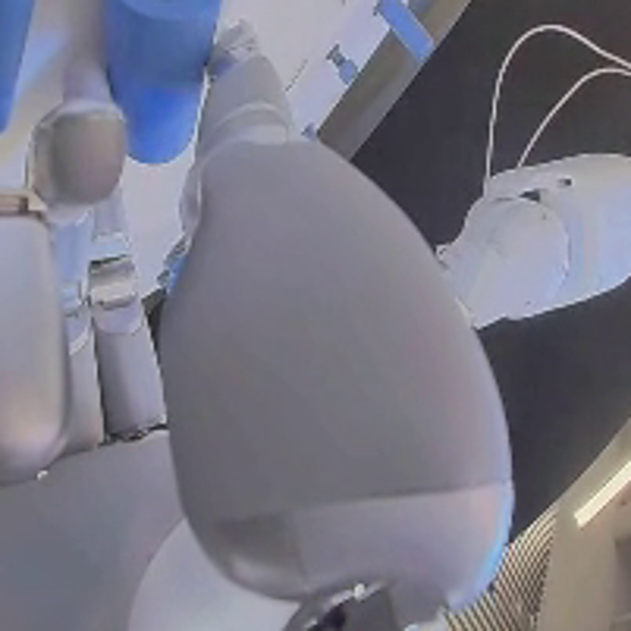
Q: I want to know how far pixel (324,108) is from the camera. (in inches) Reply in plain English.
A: I'd estimate 14.5 inches.
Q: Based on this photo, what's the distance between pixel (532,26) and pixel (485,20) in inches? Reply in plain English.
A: About 3.4 inches.
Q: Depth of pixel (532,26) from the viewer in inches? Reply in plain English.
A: About 25.7 inches.
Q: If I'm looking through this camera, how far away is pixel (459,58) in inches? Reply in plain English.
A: 28.7 inches, roughly.
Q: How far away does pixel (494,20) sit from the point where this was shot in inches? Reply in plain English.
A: Around 26.6 inches.
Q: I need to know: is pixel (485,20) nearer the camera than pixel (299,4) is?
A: No
